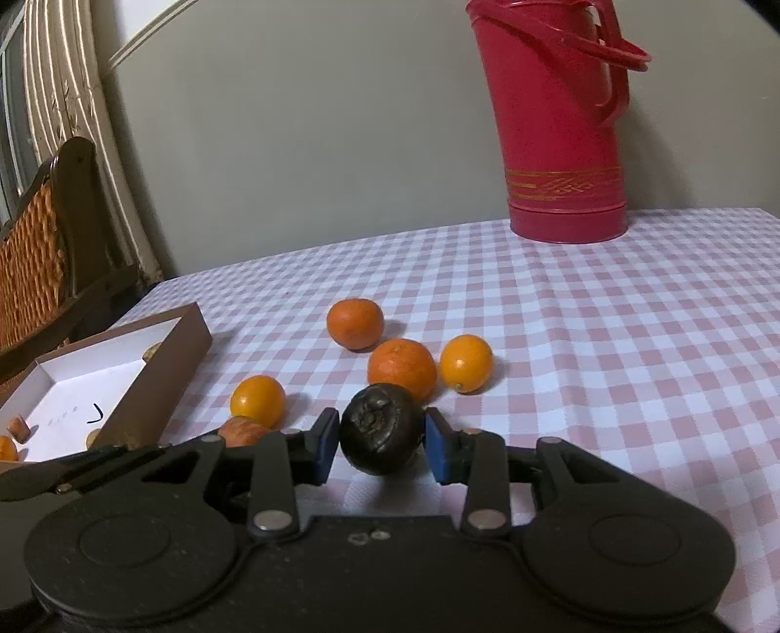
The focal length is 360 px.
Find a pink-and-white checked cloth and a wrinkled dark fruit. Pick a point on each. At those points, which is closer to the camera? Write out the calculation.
Pink-and-white checked cloth: pixel (637, 348), depth ≈ 18.6 cm
Wrinkled dark fruit: pixel (383, 422), depth ≈ 13.1 cm
Comparison: 13.1 < 18.6
Closer to the camera: wrinkled dark fruit
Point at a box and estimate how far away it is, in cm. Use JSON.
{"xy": [85, 385], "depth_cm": 32.3}
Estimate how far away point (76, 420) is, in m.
0.265
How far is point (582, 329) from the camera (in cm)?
21.8
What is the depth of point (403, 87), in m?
0.426
